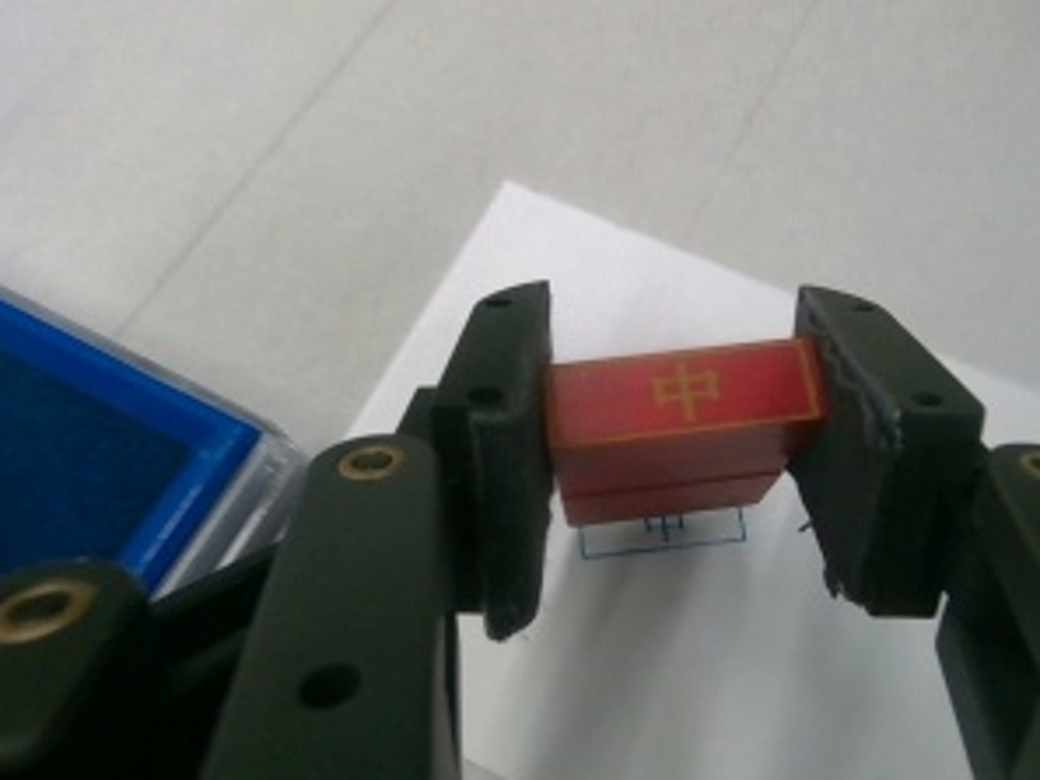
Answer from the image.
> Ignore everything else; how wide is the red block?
4 centimeters.
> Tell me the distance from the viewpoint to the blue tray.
13 centimeters.
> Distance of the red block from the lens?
10 centimeters.
